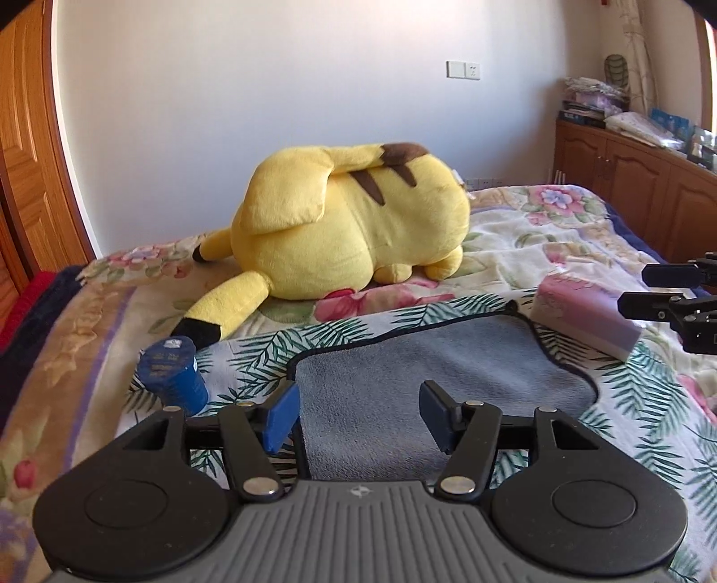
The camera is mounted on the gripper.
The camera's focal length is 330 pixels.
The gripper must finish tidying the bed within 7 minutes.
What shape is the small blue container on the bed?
Roughly cylindrical
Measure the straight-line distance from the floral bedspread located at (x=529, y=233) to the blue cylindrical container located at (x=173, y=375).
71.2 centimeters.
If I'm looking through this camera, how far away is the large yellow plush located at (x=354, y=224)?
47.5 centimeters.
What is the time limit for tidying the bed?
7 minutes
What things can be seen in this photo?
A yellow plush toy, a blue container, a grey cloth, a pink and white pack, patterned bedding, a wooden cabinet and a gripper are in view.
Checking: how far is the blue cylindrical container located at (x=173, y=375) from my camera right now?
27.5 centimeters.
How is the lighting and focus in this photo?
The room is evenly lit by what looks like daylight, and the bed area is fairly sharp.
